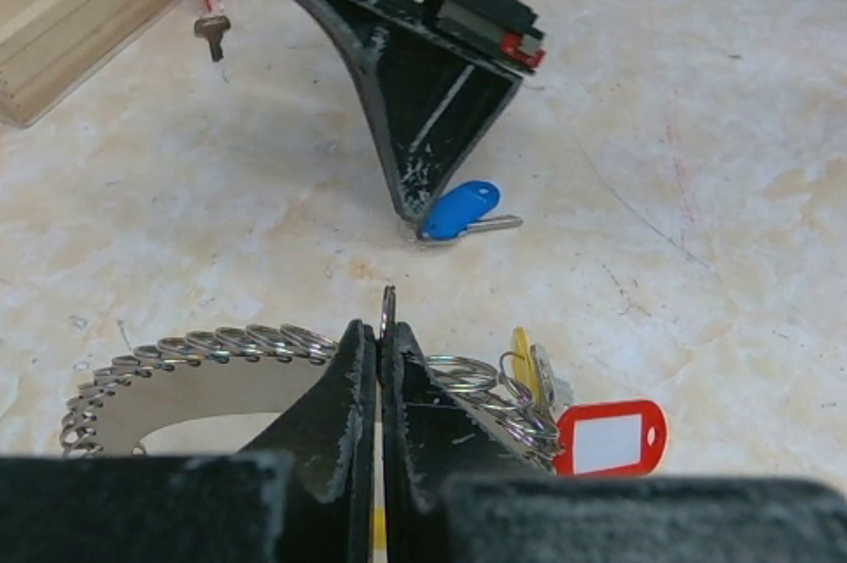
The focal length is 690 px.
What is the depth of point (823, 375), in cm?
26.6
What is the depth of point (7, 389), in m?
0.29
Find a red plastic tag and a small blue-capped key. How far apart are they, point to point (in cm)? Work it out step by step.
Red plastic tag: pixel (597, 451), depth ≈ 19.6 cm
Small blue-capped key: pixel (461, 212), depth ≈ 32.4 cm
Offset in the image plane ≈ 8.0 cm
Depth offset = 32.4 − 19.6 = 12.8 cm
Distance = √(offset in the image plane² + depth offset²) = √(8.0² + 12.8²) = 15.1 cm
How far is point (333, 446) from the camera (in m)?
0.08
